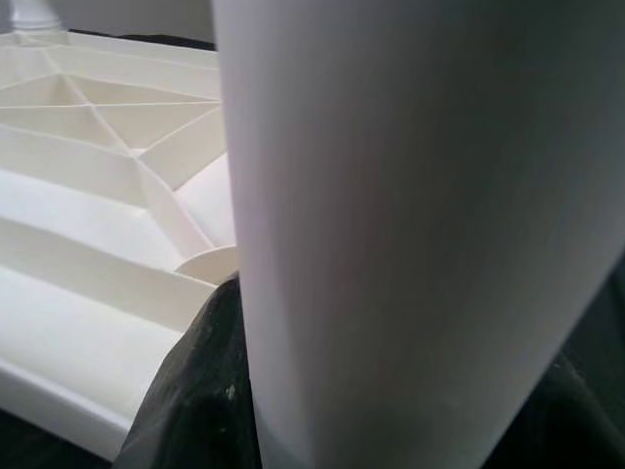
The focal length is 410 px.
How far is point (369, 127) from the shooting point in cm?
4.2

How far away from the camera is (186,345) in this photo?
6.5 cm

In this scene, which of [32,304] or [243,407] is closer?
[243,407]

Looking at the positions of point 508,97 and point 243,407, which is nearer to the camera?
point 508,97

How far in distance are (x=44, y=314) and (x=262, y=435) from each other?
0.110 meters

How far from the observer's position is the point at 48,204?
0.209 metres

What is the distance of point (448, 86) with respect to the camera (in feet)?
0.128

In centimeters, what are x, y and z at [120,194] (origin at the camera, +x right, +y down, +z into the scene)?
(-10.3, -2.1, 21.7)

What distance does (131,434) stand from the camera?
2.33 inches

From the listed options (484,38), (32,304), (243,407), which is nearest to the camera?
(484,38)

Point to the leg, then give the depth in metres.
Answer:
(414, 225), 0.046 metres

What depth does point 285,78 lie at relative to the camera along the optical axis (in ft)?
0.141

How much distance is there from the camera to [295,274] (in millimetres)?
54

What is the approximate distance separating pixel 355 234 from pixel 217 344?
0.099 ft

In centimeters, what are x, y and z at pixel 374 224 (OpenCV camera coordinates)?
(0.7, -0.1, 4.7)

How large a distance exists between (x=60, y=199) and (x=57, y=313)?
10.1cm

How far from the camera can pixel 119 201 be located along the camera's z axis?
0.216 meters
